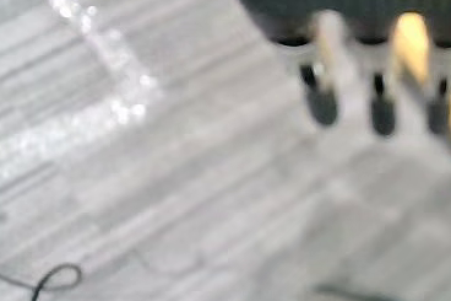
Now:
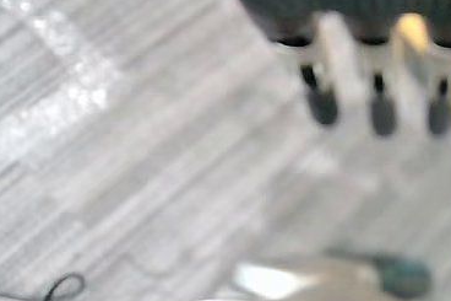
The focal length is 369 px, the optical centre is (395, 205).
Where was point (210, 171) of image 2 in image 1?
[227, 192]
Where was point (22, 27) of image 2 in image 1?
[81, 41]
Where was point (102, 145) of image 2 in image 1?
[132, 156]
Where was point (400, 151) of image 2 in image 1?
[411, 197]
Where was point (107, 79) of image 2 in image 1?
[149, 96]
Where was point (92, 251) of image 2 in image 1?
[102, 254]
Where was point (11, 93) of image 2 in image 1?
[59, 98]
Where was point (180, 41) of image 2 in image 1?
[222, 70]
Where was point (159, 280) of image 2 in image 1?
[160, 292]
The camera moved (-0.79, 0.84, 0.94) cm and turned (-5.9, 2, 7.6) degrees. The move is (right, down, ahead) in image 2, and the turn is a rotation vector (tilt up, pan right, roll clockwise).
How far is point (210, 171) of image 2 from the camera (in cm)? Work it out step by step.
Same point in image 1: (227, 192)
Lens distortion: small
With the camera's turn undone = (227, 192) rotated by (5.9, -2, -7.6) degrees = (207, 177)
Disparity in y = 177 - 171 = 6 px, too small to triangulate
Depth by eye ≈ 53.2 cm
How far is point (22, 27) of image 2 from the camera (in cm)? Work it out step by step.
Same point in image 1: (81, 41)
Lens distortion: small
With the camera's turn undone = (81, 41) rotated by (5.9, -2, -7.6) degrees = (19, 35)
Disparity in y = 35 - 27 = 8 px, too small to triangulate
Depth by eye ≈ 50.3 cm
